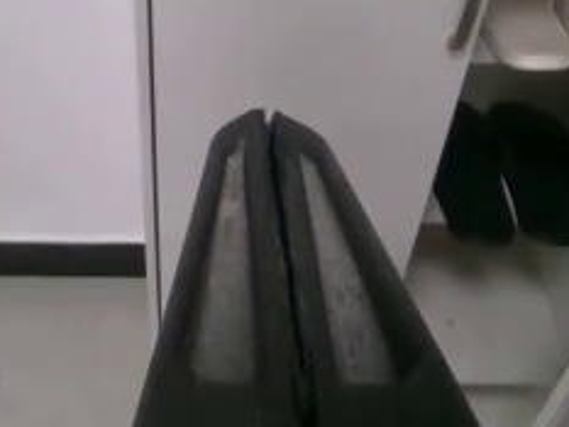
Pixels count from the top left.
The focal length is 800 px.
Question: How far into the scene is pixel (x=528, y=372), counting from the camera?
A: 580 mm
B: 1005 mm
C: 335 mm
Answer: B

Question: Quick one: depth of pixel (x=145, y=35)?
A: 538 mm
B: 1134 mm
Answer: A

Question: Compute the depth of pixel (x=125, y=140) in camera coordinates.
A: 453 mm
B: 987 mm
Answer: B

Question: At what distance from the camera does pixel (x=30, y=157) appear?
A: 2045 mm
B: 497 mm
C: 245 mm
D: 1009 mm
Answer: D

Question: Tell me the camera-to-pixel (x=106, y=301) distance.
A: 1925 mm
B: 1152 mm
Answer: B

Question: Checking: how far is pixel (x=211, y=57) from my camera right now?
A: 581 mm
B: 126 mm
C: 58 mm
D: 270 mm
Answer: A

